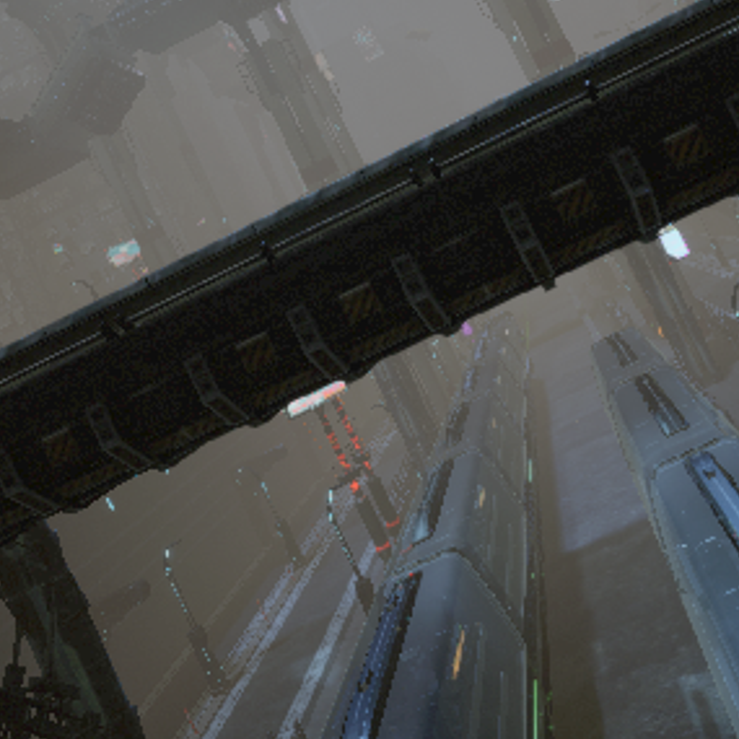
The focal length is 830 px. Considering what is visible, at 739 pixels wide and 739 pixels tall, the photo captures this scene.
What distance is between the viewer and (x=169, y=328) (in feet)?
31.7

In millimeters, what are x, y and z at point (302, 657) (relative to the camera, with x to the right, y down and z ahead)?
(-2263, 10009, 32817)

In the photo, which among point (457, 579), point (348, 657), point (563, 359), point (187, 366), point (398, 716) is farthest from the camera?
point (563, 359)

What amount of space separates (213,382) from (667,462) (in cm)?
1200

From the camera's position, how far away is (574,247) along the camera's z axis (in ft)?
30.0

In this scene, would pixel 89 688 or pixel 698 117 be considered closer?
pixel 698 117

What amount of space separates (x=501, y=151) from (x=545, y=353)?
2610 inches

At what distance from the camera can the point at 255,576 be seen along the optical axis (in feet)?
153

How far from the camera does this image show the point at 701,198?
355 inches

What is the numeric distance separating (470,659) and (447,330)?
10566mm

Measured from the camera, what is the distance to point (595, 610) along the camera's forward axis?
27.2m

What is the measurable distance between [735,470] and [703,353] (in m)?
21.8

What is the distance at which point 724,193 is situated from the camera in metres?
9.11

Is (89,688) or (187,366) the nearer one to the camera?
(187,366)

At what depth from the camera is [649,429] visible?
22833 mm

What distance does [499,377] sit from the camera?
4045cm

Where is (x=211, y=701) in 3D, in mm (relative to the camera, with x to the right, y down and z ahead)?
(-5541, 11573, 33425)

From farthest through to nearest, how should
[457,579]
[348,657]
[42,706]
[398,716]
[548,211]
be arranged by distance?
1. [348,657]
2. [457,579]
3. [398,716]
4. [42,706]
5. [548,211]

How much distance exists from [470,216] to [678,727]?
1584 cm

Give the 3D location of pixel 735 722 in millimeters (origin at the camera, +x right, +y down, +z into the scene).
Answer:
(8147, 7554, 19456)

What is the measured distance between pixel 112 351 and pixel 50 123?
136 ft

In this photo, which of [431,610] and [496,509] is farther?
[496,509]

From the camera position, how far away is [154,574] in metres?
40.8
